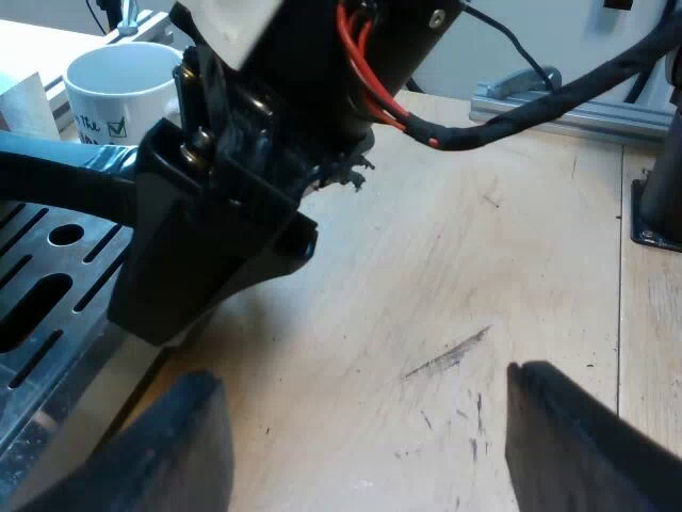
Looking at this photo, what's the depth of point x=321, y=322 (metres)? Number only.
0.397
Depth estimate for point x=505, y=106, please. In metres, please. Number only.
0.564
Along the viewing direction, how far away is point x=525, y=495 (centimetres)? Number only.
10.9
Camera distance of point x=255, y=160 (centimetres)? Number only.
15.7
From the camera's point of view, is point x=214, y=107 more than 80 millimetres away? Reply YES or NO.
YES
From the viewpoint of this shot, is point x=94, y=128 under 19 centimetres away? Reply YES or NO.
NO
